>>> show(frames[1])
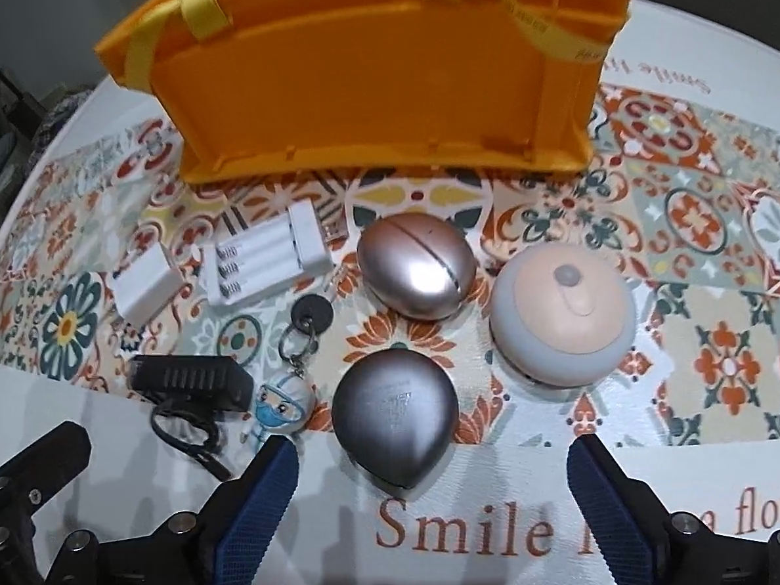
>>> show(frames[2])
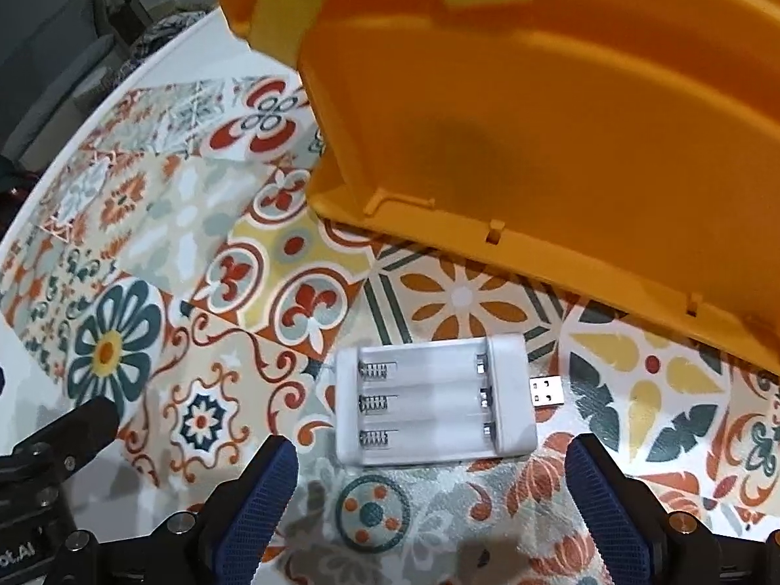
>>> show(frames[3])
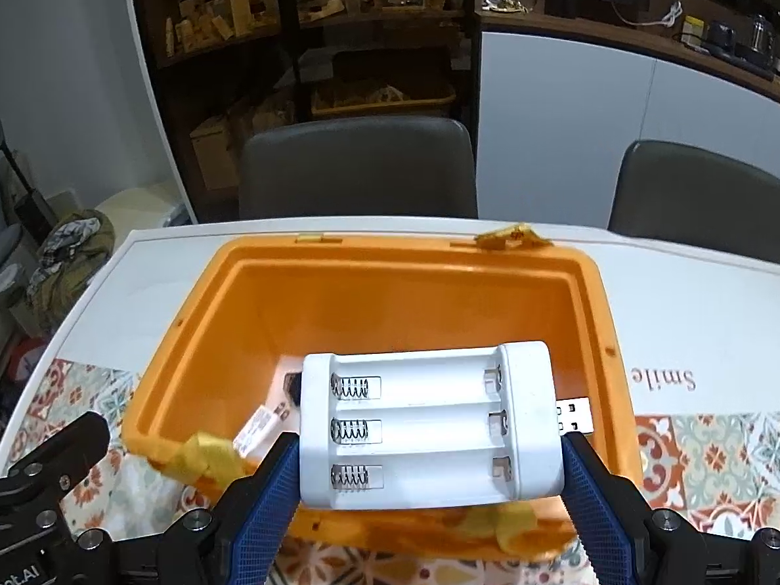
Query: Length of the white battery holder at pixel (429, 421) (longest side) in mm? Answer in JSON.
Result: {"result_mm": 73}
